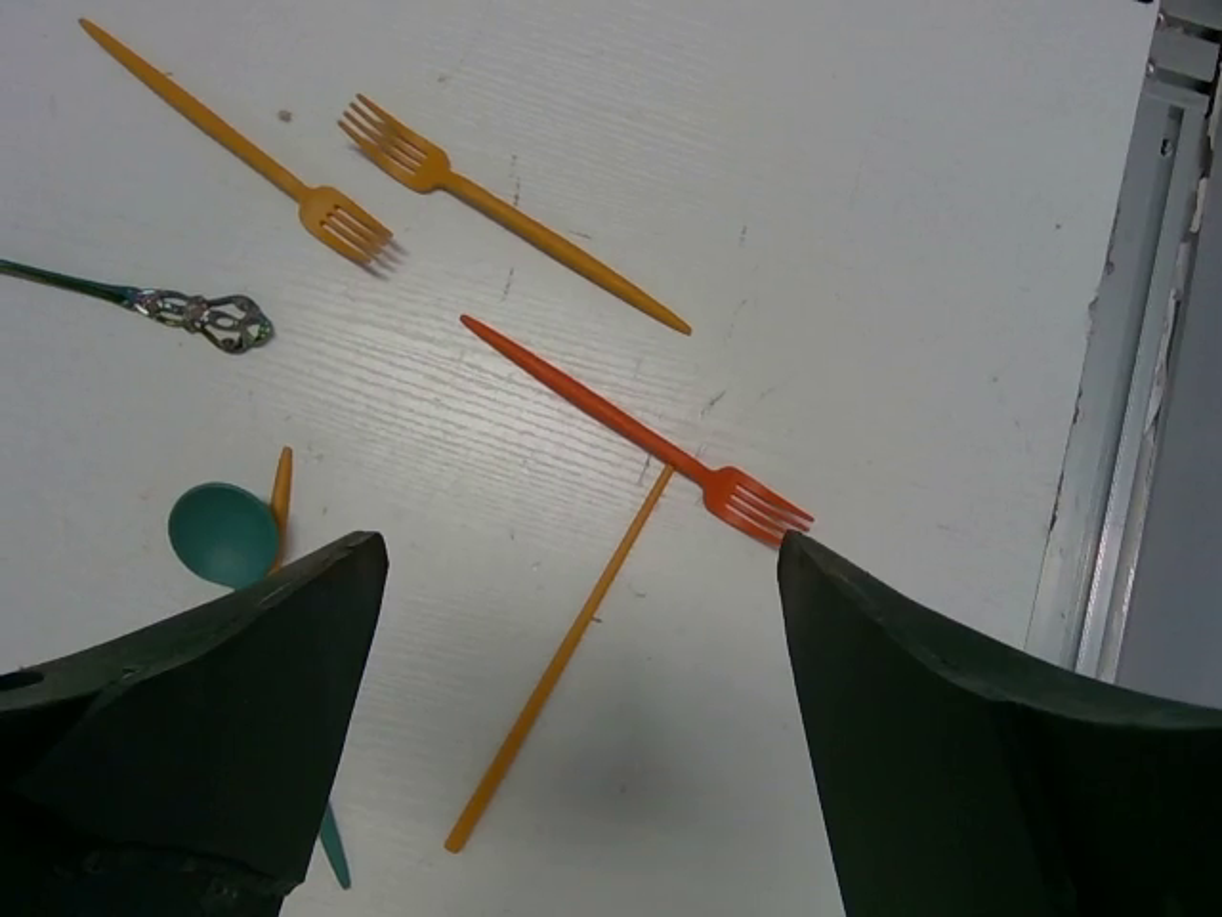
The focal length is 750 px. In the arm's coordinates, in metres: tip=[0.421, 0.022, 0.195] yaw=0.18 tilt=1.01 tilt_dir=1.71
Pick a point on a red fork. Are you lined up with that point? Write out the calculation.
Red fork: at (644, 438)
Where the gripper would land if lowered vertically: (575, 559)
Gap right in the image: about 0.030 m
Gap up in the image: about 0.052 m
Image right, in the arm's axes = (cos(yaw), sin(yaw)) = (cos(0.18), sin(0.18)) = (0.984, 0.179)
Image up, in the arm's axes = (-sin(yaw), cos(yaw)) = (-0.179, 0.984)
Move = gap right * image right + gap up * image up = 0.030 * (0.984, 0.179) + 0.052 * (-0.179, 0.984) = (0.020, 0.057) m
New position = tip + move = (0.421, 0.022) + (0.020, 0.057) = (0.441, 0.079) m
Distance to move = sqrt(0.020^2 + 0.057^2) = 0.060 m
Lined up (within 0.02 m)? 0.060 >= 0.02, so no
